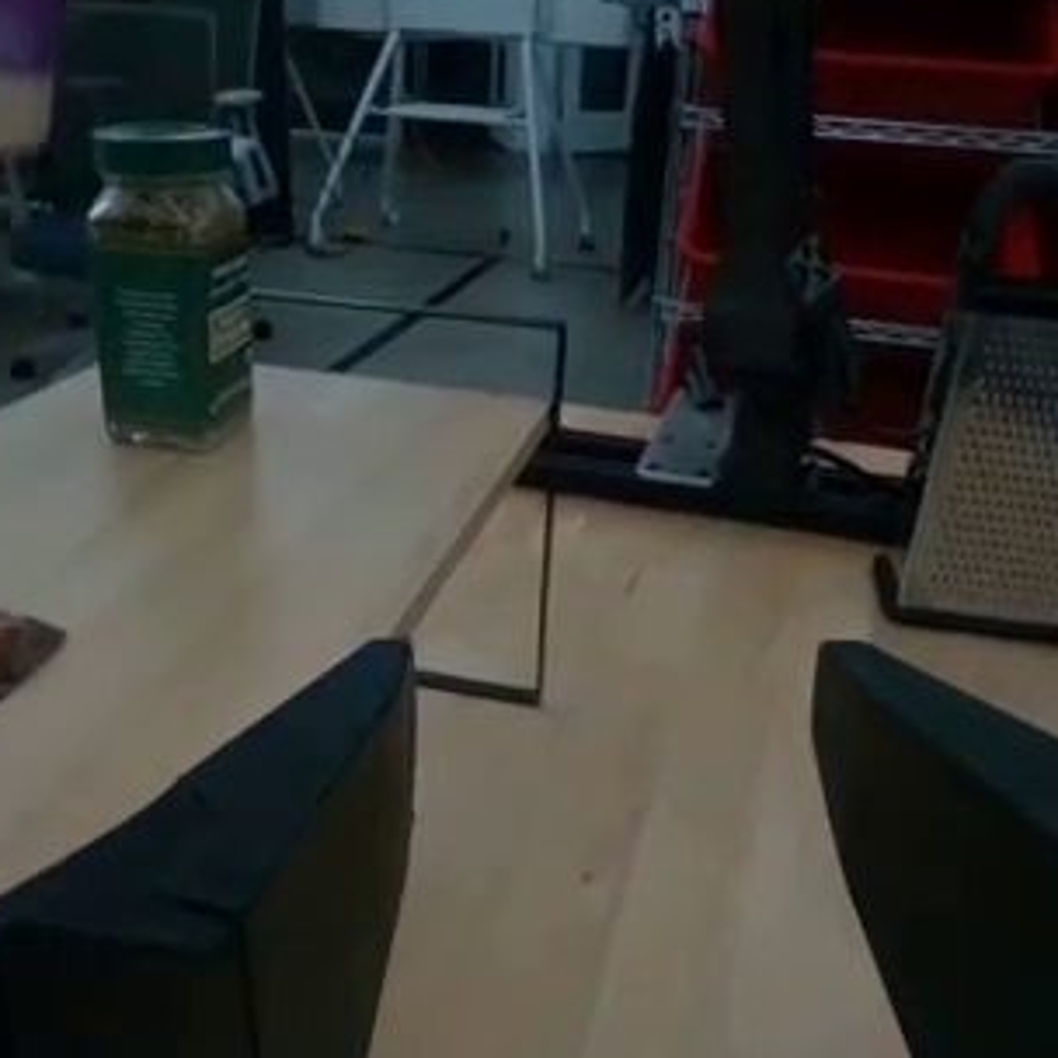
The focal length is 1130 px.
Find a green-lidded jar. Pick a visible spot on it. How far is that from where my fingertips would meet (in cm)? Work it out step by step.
Where the fingertips would meet: pixel (624, 699), depth ≈ 11.0 cm
Green-lidded jar: pixel (168, 217), depth ≈ 37.6 cm
Forward = object depth − fingertip depth = 37.6 − 11.0 = 26.6 cm
Right of the fingertips ≈ -12.7 cm
Down from the fingertips ≈ -11.4 cm
Distance = √(forward² + right² + down²) = √(26.6² + (-12.7)² + (-11.4)²) = 31.6 cm
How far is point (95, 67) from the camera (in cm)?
328.7
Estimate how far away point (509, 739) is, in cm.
50.6
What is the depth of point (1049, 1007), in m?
0.069
